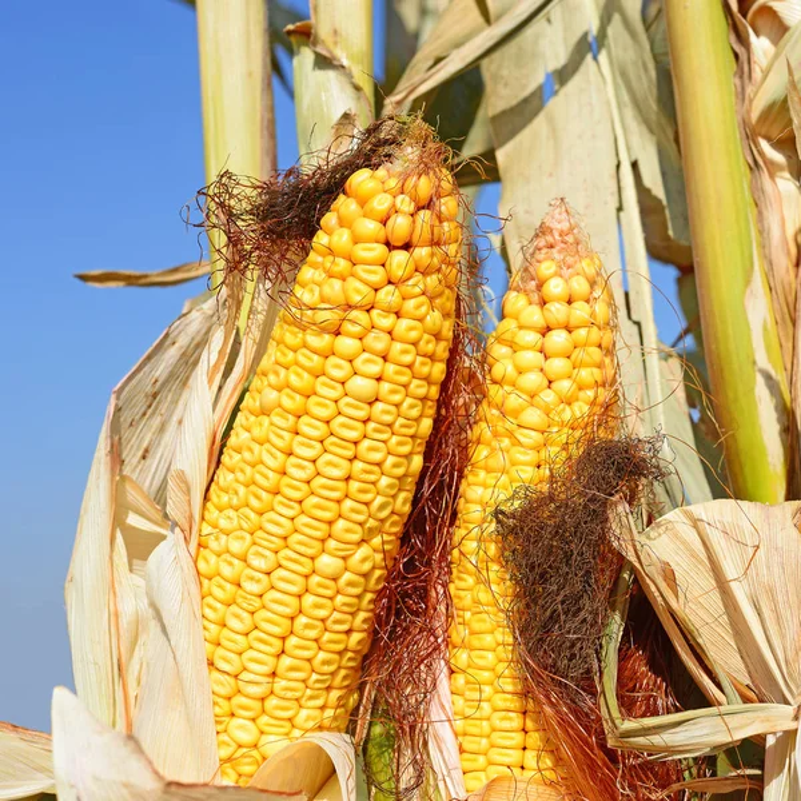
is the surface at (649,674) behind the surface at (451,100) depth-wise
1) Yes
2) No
2
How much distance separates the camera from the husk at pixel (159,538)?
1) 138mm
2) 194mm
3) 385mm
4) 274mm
3
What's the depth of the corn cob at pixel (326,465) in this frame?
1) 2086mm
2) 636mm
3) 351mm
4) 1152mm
3
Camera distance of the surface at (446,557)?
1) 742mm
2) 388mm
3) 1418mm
2
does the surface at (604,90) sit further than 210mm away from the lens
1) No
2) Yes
2
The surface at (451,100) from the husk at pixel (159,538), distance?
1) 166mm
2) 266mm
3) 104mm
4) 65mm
2
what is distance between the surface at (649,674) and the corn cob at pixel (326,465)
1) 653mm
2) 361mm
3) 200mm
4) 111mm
4
